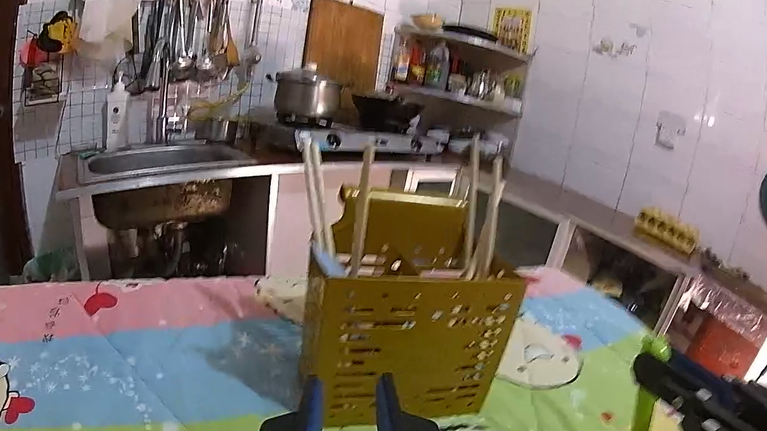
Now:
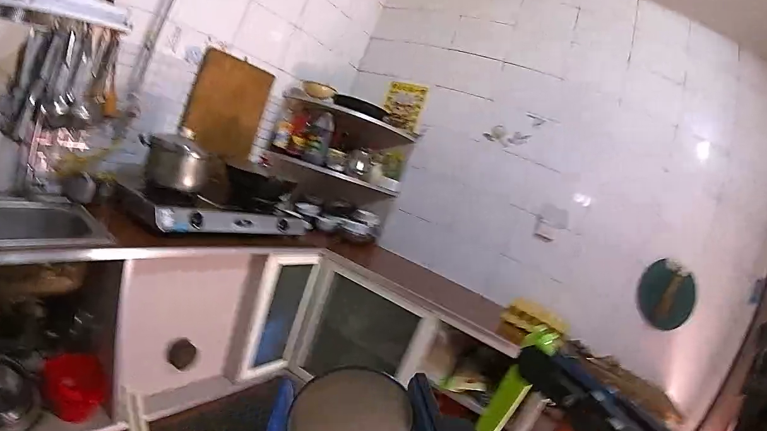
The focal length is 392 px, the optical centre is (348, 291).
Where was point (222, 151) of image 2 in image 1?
[347, 82]
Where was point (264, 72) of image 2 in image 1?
[372, 12]
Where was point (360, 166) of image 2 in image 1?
[481, 88]
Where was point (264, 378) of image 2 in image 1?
hidden
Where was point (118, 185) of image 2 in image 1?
[252, 123]
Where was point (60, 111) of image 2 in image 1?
[184, 64]
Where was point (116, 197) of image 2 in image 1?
[251, 135]
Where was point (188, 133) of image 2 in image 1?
[312, 67]
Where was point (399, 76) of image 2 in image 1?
[500, 2]
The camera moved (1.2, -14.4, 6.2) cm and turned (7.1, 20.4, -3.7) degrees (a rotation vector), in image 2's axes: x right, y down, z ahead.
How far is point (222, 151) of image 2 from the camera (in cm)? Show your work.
In image 1: (347, 82)
Lens distortion: too large to triangulate
Depth ≈ 164.5 cm
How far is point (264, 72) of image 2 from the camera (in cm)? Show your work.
In image 1: (372, 12)
Lens distortion: too large to triangulate
Depth ≈ 162.4 cm
